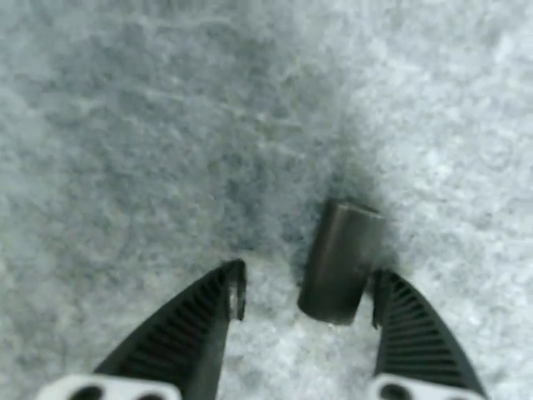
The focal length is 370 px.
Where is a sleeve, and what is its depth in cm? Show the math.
Location: (341, 263)
Edges: (322, 320), (359, 205)
Apparent size = √((359 − 322)² + (320 − 205)²) = 121 px
Actual size ≈ 3.4 cm
Distance from the camera = focal length × actual size / apparent size = 370 × 3.4 / 121 = 10.4 cm
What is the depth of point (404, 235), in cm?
10.7
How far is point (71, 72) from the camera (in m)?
0.10
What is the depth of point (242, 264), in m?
0.11
